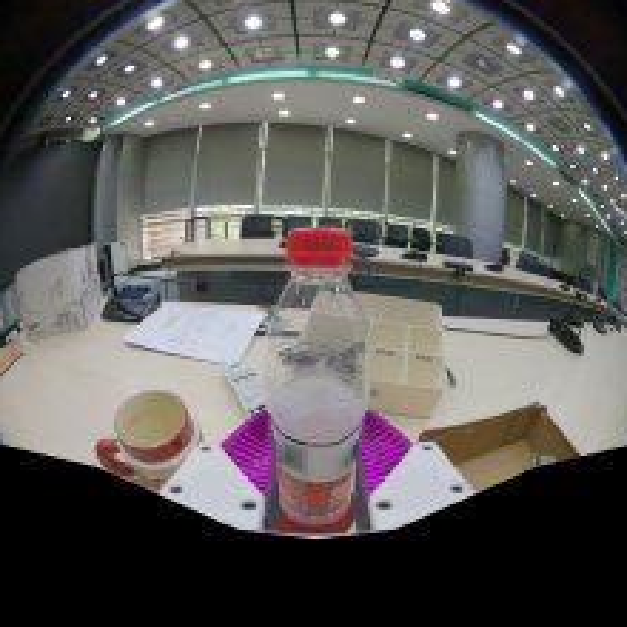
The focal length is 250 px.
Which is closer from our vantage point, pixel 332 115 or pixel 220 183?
pixel 332 115

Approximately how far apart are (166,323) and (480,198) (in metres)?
4.36

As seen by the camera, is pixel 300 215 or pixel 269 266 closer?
pixel 269 266

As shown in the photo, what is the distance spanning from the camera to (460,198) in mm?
3366

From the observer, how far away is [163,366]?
38.6 centimetres

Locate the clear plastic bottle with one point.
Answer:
[317, 423]

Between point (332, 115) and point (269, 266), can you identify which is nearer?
point (269, 266)

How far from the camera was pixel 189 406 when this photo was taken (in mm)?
310

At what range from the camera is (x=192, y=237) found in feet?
14.61

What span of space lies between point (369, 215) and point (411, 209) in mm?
1072

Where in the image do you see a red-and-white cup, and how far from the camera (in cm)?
(146, 434), 15.2 cm

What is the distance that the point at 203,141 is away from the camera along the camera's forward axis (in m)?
3.78

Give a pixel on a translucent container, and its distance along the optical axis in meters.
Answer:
(406, 351), 0.340 meters

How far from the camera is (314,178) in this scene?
4.50m

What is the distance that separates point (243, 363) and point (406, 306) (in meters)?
0.28

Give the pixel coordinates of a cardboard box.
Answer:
(505,443)

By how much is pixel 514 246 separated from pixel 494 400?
25.442 feet

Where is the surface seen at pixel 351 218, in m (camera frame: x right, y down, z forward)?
(0.786, -1.966, 4.829)

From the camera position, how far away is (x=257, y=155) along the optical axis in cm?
412.6

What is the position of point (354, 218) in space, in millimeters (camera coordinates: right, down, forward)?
(858, -1998, 4900)

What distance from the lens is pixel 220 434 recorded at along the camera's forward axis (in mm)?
271
